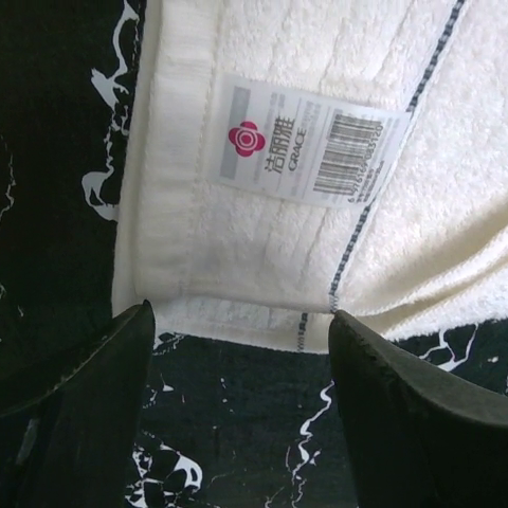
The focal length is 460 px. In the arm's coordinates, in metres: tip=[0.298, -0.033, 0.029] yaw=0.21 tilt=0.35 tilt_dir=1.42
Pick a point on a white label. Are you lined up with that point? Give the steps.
White label: at (304, 147)
Where the gripper would land: (236, 304)
Gap right in the picture ≈ 0.020 m
Gap up in the picture ≈ 0.054 m
Picture right, in the arm's axes = (cos(yaw), sin(yaw)) = (cos(0.21), sin(0.21)) = (0.978, 0.208)
Picture up, in the arm's axes = (-sin(yaw), cos(yaw)) = (-0.208, 0.978)
Move = gap right × picture right + gap up × picture up = 0.020 × (0.978, 0.208) + 0.054 × (-0.208, 0.978) = (0.008, 0.057) m
Target = tip + move = (0.298, -0.033) + (0.008, 0.057) = (0.306, 0.024) m
Distance to move = √(0.008² + 0.057²) = 0.058 m
Lined up (within 0.02 m)? 0.058 ≥ 0.02, so no
